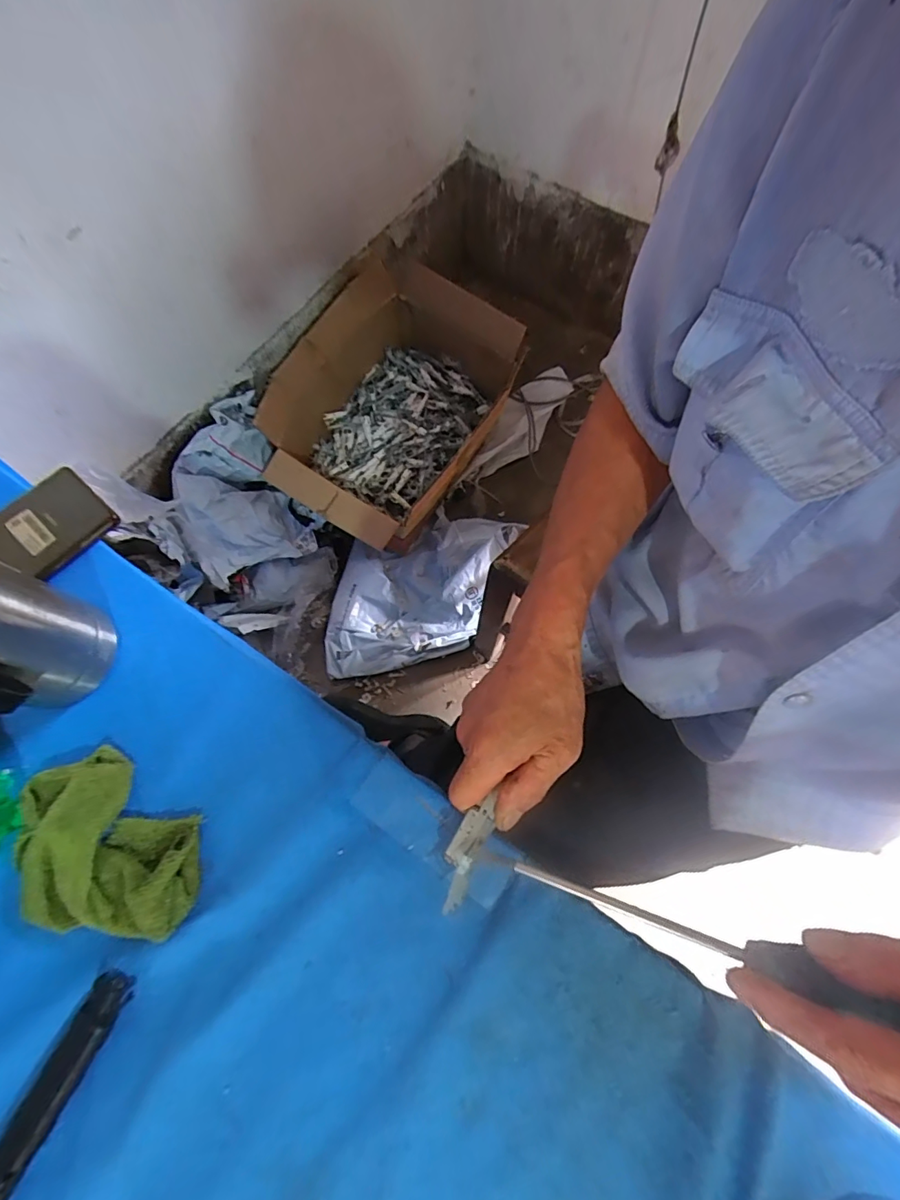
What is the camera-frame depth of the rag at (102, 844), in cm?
30.4
